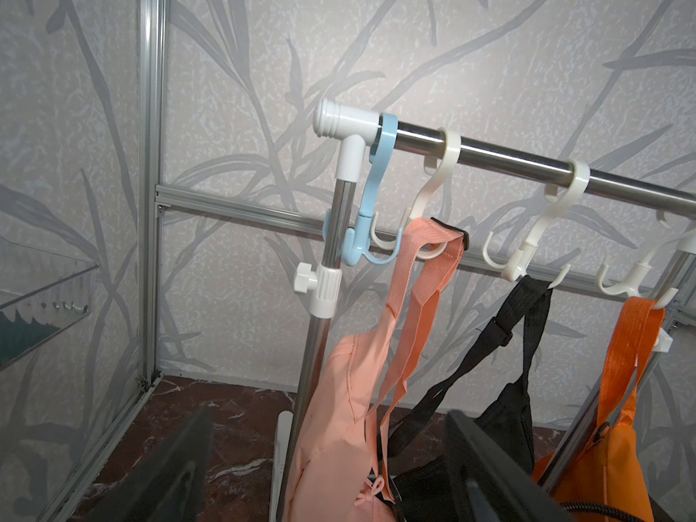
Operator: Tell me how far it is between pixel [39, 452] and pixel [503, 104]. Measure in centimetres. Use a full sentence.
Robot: Pixel [39, 452] and pixel [503, 104] sit about 95.0 centimeters from each other.
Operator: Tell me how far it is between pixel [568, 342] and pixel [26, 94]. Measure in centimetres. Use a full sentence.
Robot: Pixel [568, 342] and pixel [26, 94] sit about 111.2 centimeters from each other.
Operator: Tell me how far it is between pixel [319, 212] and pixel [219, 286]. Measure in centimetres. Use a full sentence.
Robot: Pixel [319, 212] and pixel [219, 286] sit about 26.9 centimeters from each other.
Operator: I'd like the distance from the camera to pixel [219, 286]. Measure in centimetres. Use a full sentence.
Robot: Along the camera's viewing axis, pixel [219, 286] is 63.2 centimeters out.
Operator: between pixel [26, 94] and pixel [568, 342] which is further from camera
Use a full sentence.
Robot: Given pixel [26, 94] and pixel [568, 342], the farther one from the lens is pixel [568, 342].
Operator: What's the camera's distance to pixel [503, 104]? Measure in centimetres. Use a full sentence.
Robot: The distance between the lens and pixel [503, 104] is 59.8 centimeters.
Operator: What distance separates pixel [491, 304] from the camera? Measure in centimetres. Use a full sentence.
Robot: Relative to the camera, pixel [491, 304] sits at a depth of 74.1 centimeters.
